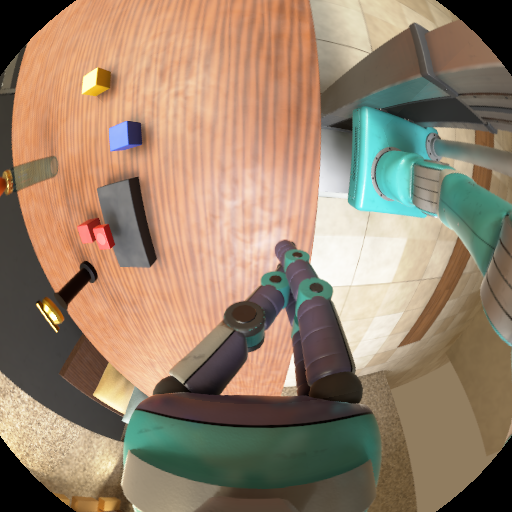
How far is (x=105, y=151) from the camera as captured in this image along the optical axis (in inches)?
9.85

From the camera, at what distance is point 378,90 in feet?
0.656

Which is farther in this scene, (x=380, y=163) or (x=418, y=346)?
(x=418, y=346)

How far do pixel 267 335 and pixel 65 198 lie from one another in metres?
0.670

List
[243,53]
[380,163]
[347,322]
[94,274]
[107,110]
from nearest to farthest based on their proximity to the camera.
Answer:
[243,53]
[107,110]
[380,163]
[94,274]
[347,322]

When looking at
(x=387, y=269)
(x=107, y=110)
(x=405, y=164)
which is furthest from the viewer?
(x=387, y=269)

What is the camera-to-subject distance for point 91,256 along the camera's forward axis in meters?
0.376

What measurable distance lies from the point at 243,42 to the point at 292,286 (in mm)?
372

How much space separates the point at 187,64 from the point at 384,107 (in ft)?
1.404

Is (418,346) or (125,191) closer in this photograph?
(125,191)

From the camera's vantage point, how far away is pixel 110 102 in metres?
0.198

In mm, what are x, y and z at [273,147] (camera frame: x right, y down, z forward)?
(28, -172, 264)

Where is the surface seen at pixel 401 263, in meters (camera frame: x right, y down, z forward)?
(1.274, 0.066, 1.308)

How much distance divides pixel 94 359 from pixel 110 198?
1.723m

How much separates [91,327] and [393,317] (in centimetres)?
257.3

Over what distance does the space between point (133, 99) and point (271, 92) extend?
248mm

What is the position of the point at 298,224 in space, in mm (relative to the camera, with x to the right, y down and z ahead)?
(76, -57, 330)

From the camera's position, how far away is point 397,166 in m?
0.290

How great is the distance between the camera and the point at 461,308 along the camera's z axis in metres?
1.738

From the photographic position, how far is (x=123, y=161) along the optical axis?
10.46 inches

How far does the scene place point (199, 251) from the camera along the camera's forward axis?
0.362 metres

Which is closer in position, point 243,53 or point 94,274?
point 243,53

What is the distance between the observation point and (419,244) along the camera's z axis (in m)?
1.208
